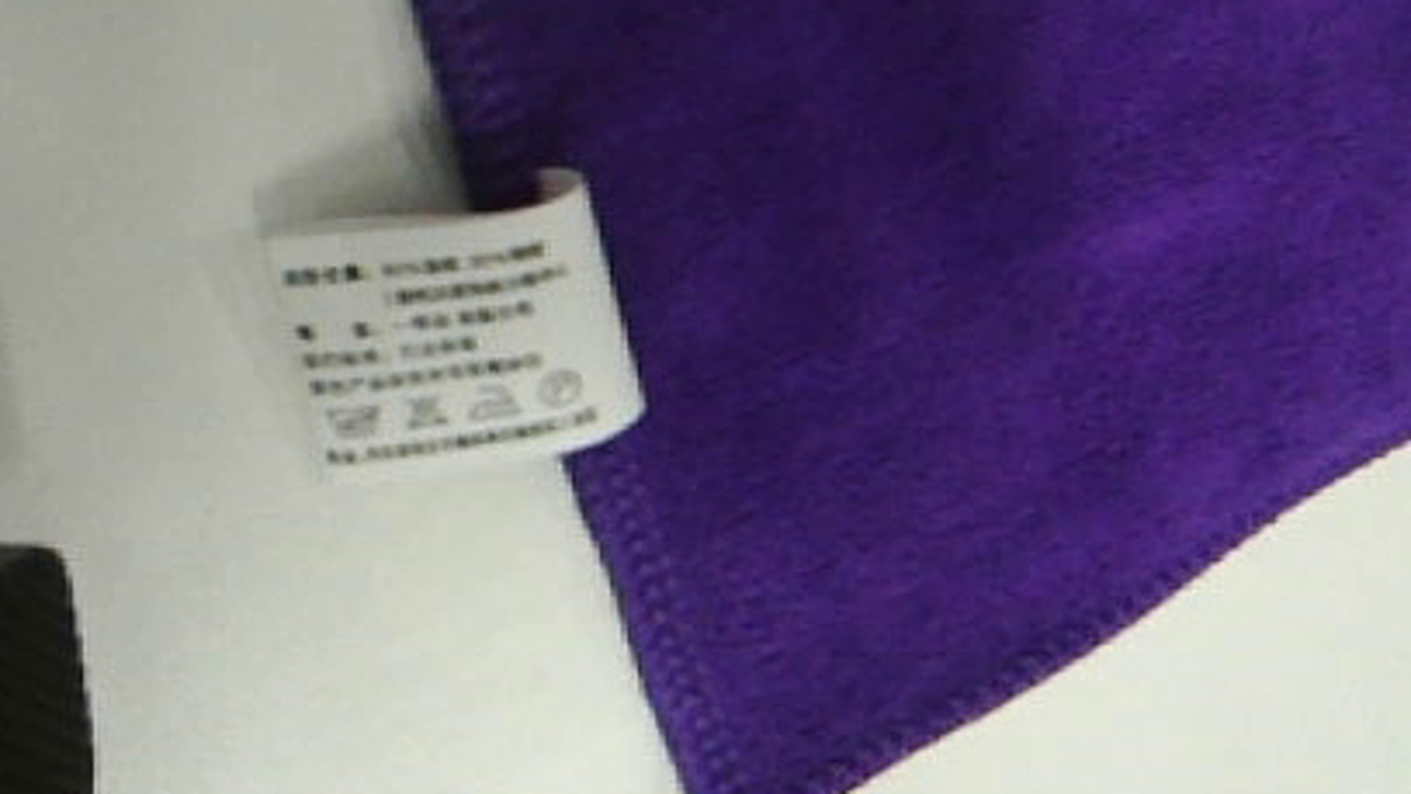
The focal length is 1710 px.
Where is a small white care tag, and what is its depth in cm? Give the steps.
Position in the image: (459, 341)
Edges: (295, 373), (615, 298)
Span in pixels = sqrt((615 - 295)**2 + (373 - 298)**2) = 329 px
True span ~ 2.9 cm
Depth = focal length * true span / span in pixels = 1710 * 2.9 / 329 = 15.1 cm
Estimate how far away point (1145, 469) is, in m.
0.198
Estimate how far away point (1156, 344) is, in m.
0.195
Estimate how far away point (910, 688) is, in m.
0.188
